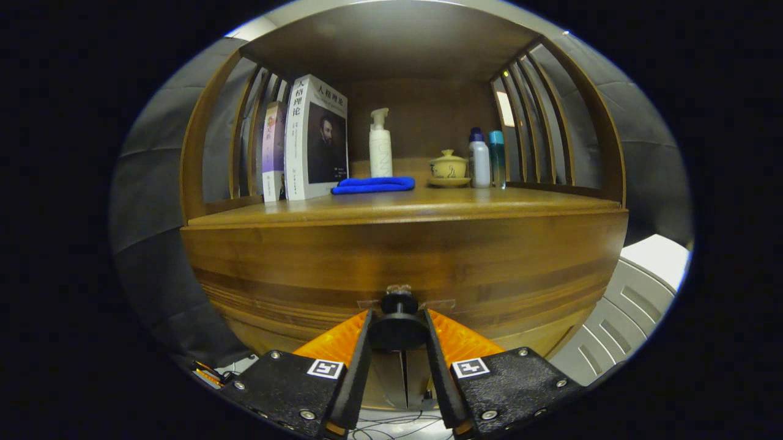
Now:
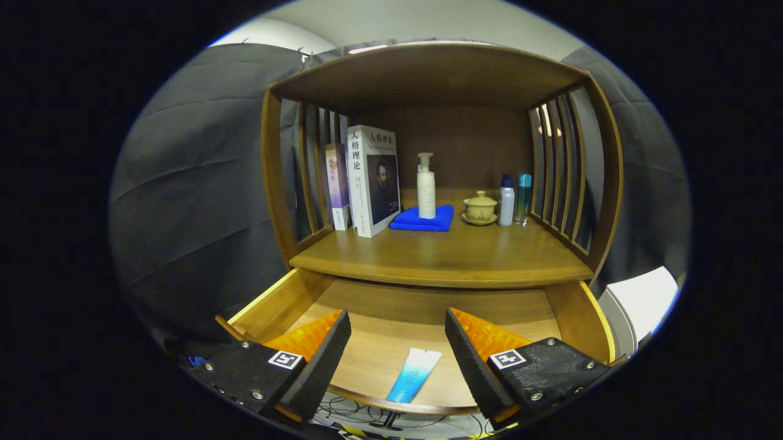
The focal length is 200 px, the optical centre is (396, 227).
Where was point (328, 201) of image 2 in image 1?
[259, 166]
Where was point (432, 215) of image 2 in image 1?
[388, 175]
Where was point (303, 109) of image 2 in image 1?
[256, 71]
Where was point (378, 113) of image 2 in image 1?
[332, 87]
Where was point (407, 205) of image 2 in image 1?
[357, 177]
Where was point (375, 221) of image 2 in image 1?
[312, 180]
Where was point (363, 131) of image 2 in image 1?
[311, 80]
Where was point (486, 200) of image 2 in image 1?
[454, 158]
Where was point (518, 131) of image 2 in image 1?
[481, 103]
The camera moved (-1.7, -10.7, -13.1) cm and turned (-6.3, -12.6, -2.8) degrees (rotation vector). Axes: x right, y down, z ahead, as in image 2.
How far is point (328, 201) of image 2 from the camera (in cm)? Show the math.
In image 1: (259, 166)
Lens distortion: too large to triangulate
Depth by eye ~ 45.1 cm
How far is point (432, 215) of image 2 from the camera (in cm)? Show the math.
In image 1: (388, 175)
Lens distortion: too large to triangulate
Depth by eye ~ 47.4 cm
